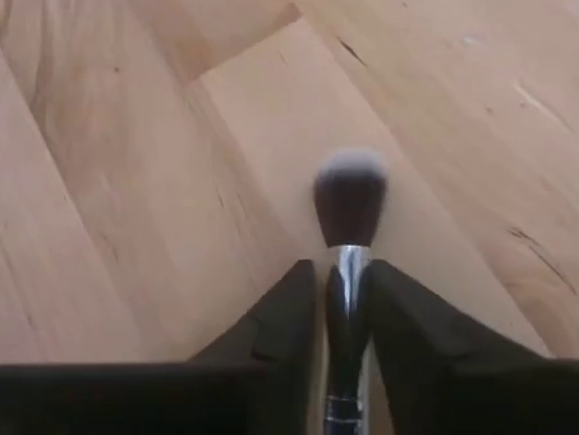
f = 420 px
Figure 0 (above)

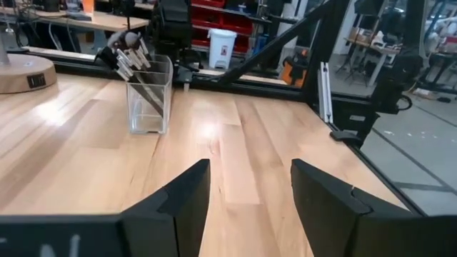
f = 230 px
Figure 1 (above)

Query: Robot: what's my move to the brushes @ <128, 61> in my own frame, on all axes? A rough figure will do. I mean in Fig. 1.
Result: left 14 cm, up 4 cm and forward 22 cm
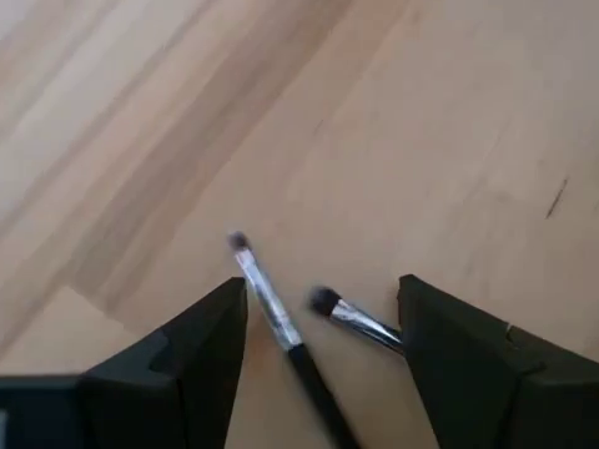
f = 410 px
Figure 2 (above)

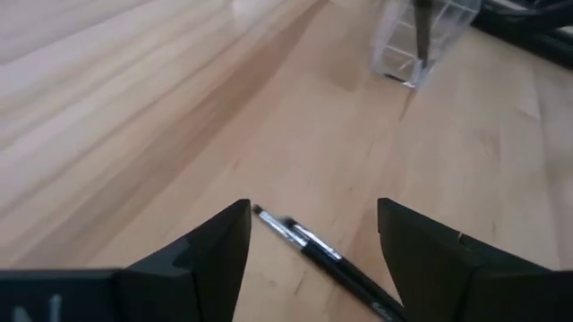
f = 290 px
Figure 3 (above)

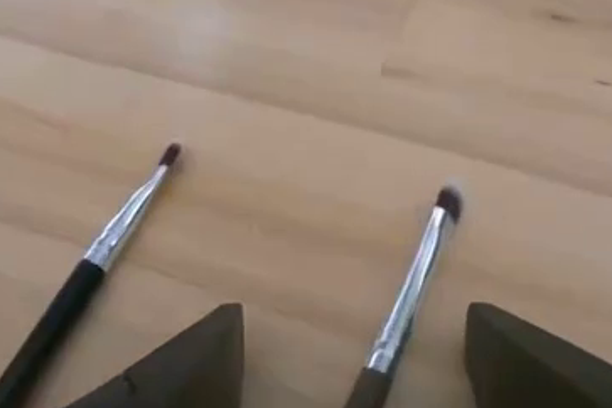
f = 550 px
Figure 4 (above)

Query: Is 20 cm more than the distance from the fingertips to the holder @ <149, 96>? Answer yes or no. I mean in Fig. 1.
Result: no
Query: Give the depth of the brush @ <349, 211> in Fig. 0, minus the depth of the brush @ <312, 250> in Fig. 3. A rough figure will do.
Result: -5 cm
